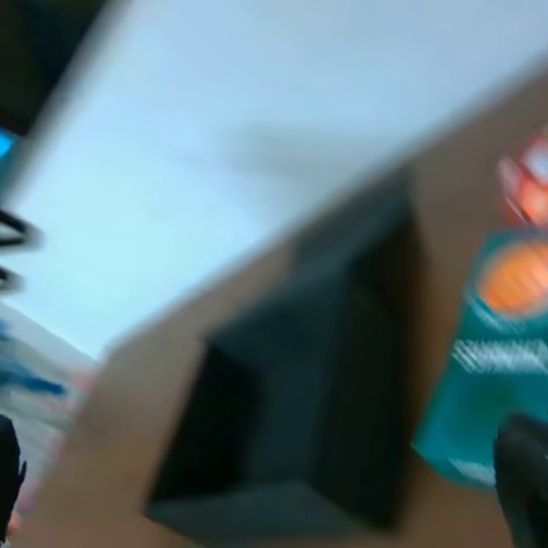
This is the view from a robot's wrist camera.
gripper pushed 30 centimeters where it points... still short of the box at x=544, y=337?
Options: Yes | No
No
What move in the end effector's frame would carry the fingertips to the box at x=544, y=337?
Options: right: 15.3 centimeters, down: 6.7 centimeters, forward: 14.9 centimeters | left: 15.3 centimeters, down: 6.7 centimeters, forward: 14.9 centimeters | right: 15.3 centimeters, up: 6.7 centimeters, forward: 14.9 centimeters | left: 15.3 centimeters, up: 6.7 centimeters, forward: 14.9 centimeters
right: 15.3 centimeters, down: 6.7 centimeters, forward: 14.9 centimeters
